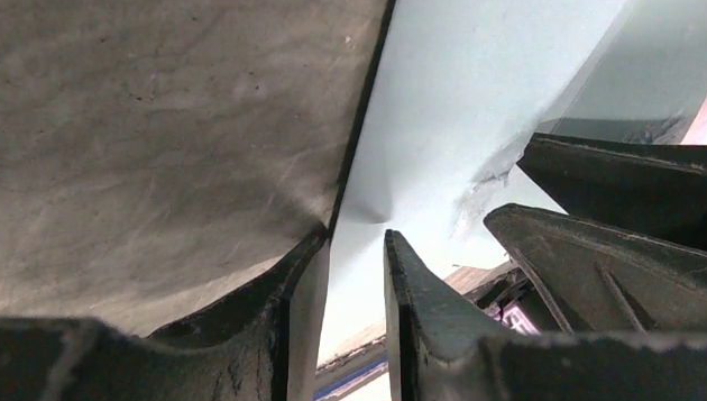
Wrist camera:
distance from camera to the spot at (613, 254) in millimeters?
About 141mm.

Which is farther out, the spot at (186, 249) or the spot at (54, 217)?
The spot at (186, 249).

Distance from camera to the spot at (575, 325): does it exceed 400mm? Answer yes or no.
No.

